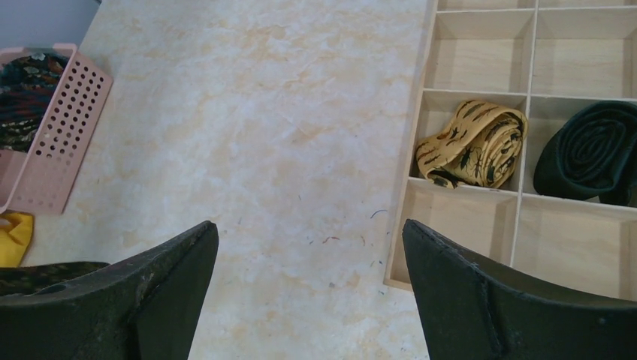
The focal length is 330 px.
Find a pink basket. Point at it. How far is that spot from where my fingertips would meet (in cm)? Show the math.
Where the fingertips would meet: at (310, 227), depth ≈ 14.9 cm
Pink basket: at (38, 172), depth ≈ 50.2 cm
Ahead = object depth − fingertip depth = 50.2 − 14.9 = 35.3 cm
Right of the fingertips ≈ -43.4 cm
Down from the fingertips ≈ -3.5 cm
Distance = √(ahead² + right² + down²) = √(35.3² + (-43.4)² + (-3.5)²) = 56.1 cm
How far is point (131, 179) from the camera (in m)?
0.527
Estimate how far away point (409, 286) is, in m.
0.318
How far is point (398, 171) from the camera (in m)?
0.404
